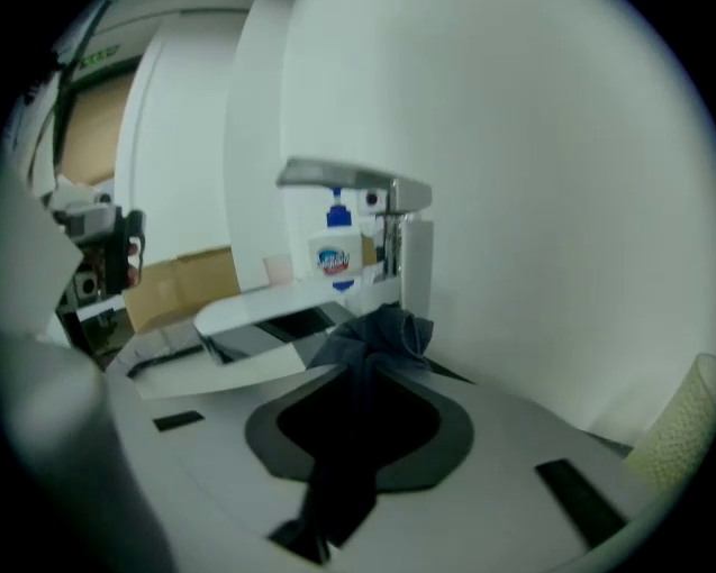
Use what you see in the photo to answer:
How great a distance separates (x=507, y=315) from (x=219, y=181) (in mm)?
1113

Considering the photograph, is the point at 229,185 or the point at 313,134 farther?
the point at 229,185

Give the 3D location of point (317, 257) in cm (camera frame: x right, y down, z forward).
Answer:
(-4.8, -3.4, 19.6)

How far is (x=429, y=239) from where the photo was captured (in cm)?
11.4

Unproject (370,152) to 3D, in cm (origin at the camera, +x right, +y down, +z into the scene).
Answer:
(1.7, -18.4, 19.6)

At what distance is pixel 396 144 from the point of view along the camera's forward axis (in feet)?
0.532

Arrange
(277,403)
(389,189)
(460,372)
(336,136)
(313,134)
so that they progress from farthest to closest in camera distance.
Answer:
(313,134) → (336,136) → (460,372) → (389,189) → (277,403)

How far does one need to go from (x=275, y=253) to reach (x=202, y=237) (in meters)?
0.498

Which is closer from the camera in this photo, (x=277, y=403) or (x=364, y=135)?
(x=277, y=403)

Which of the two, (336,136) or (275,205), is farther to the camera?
(275,205)

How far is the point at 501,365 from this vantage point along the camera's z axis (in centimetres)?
13.2

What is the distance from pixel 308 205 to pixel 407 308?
0.385m

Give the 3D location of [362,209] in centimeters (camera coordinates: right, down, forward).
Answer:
(0.3, -5.5, 11.4)

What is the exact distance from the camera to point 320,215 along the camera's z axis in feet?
1.152

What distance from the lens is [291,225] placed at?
0.532m

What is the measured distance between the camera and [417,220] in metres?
0.103

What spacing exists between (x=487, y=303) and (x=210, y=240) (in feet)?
3.424

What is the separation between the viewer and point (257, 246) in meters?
0.531

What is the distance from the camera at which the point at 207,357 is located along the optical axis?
21.5 cm

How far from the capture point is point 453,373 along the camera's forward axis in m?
0.159

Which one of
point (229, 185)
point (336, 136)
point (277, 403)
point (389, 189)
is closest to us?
point (277, 403)

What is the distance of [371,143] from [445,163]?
118 millimetres

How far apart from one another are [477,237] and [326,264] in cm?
15.6
